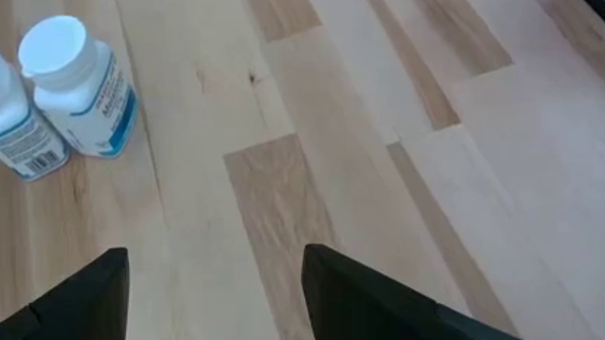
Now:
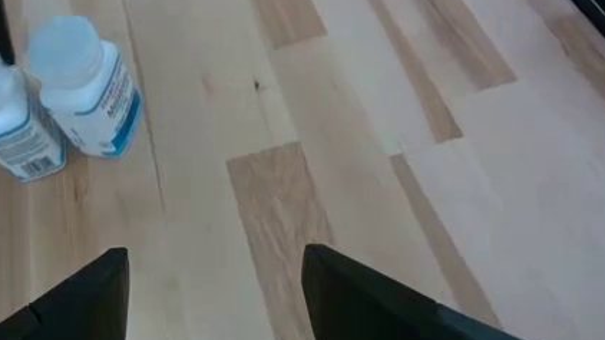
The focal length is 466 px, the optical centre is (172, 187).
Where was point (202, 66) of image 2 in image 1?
[197, 62]
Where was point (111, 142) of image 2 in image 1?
[107, 142]
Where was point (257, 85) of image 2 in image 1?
[252, 78]
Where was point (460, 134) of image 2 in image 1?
[458, 120]
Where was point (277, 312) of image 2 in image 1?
[279, 304]
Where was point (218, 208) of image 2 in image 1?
[217, 203]
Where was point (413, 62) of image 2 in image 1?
[408, 49]
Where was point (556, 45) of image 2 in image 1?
[552, 26]
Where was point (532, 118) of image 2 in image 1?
[530, 101]
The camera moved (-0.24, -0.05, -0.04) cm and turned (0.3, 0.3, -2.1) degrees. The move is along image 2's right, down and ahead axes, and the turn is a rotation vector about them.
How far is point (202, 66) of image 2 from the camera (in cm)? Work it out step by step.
Same point in image 1: (197, 62)
Lens distortion: small
Without the rotation = (197, 62) rotated by (-0.3, -0.3, 2.1) degrees = (199, 66)
Parallax in x = 199 - 202 = -3 px, too small to triangulate
Estimated depth ≈ 32.2 cm
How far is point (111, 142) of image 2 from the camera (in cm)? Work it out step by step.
Same point in image 1: (107, 142)
Lens distortion: small
Without the rotation = (107, 142) rotated by (-0.3, -0.3, 2.1) degrees = (106, 142)
Parallax in x = 106 - 111 = -5 px, too small to triangulate
Estimated depth ≈ 28.8 cm
